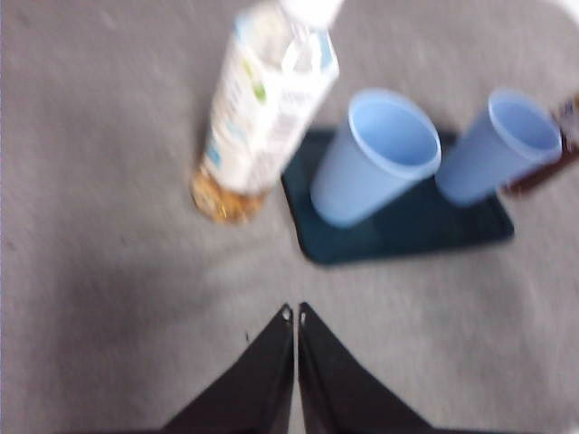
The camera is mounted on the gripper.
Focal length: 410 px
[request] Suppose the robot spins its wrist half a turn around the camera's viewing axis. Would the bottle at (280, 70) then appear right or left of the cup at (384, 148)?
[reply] right
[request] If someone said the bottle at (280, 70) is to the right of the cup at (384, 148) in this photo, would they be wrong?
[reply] yes
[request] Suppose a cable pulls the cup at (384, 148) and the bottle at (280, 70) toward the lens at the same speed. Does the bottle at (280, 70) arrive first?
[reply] yes
